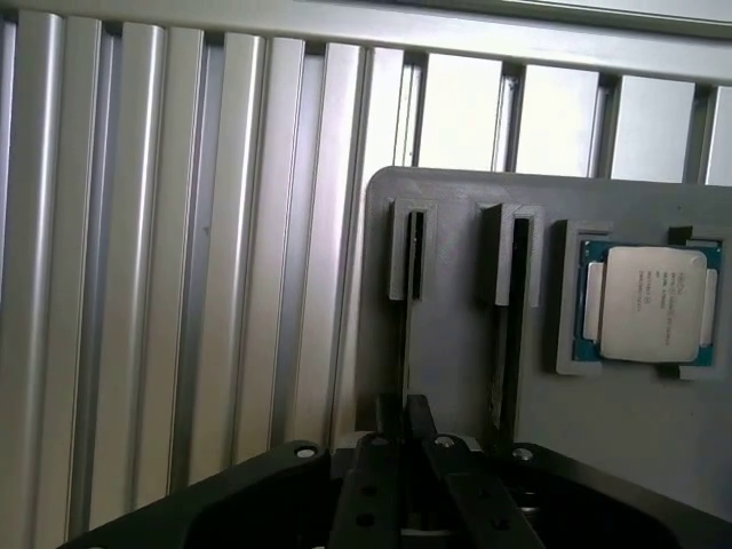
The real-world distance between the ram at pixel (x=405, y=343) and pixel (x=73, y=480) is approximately 0.147 m.
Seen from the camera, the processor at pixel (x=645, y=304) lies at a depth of 0.163 m.
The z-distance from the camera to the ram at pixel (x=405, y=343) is 0.167 m.
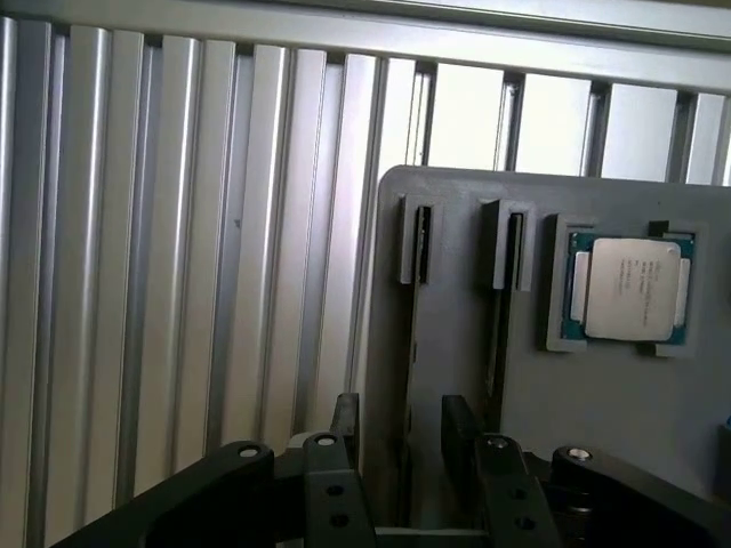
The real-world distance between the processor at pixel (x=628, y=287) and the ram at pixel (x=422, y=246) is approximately 0.089 m.
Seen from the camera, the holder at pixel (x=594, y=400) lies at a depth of 0.201 m.
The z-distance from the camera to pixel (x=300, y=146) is 0.200 m.
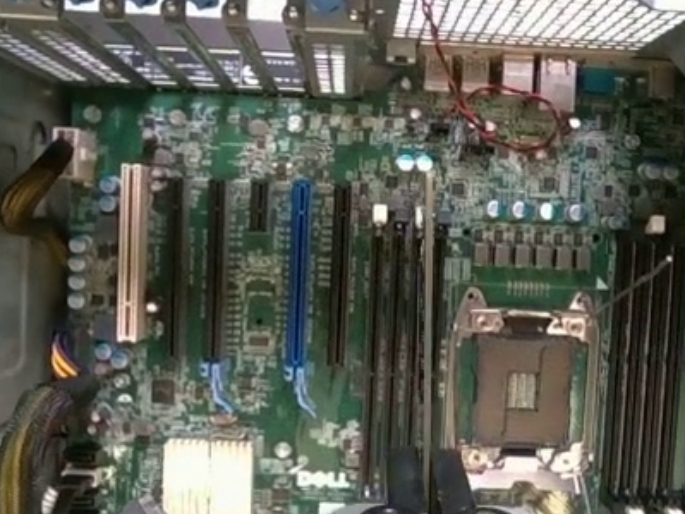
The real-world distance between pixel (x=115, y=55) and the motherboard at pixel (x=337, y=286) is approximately 0.144 m.
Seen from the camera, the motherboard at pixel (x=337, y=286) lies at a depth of 0.338 m.
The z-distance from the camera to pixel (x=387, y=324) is 0.341 m.
